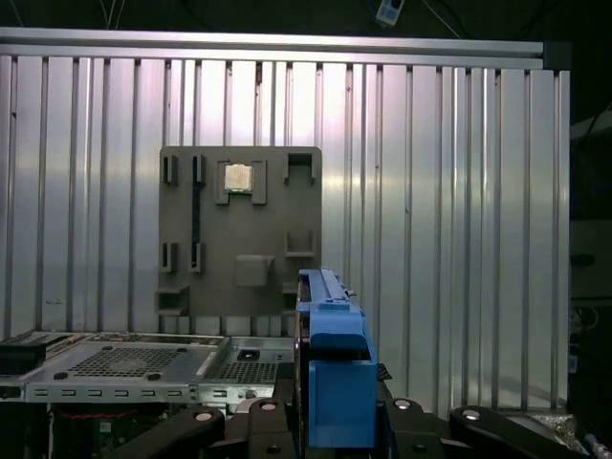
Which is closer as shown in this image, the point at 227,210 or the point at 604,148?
the point at 227,210

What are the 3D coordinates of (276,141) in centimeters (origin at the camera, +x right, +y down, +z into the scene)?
(-3.6, -12.3, 49.4)

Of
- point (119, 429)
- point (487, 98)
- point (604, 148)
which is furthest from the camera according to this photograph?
point (604, 148)

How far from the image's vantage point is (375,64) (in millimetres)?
500

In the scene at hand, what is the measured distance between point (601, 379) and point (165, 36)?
1648 mm

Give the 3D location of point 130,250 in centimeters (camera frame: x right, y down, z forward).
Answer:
(-22.5, 1.9, 48.8)

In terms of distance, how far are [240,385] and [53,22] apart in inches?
62.34

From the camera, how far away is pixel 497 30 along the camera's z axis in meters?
1.344

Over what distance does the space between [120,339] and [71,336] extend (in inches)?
2.79

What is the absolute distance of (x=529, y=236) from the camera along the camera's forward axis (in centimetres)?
50.1

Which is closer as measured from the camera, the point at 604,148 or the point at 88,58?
the point at 88,58

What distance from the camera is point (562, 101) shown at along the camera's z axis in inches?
19.79

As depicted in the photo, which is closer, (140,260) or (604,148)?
(140,260)

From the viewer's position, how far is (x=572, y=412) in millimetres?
488

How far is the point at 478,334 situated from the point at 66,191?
0.570 metres

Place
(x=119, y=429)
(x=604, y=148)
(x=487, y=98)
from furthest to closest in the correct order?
(x=604, y=148) > (x=487, y=98) > (x=119, y=429)

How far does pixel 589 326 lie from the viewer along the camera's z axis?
129.7 centimetres

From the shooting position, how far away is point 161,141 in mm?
492

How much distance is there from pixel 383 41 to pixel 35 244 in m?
0.526

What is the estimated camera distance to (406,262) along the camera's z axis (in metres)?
0.497

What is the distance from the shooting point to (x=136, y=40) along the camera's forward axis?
0.490 metres

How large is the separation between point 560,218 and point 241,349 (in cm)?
45.1

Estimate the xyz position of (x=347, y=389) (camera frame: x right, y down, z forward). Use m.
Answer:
(0.013, 0.047, 0.115)
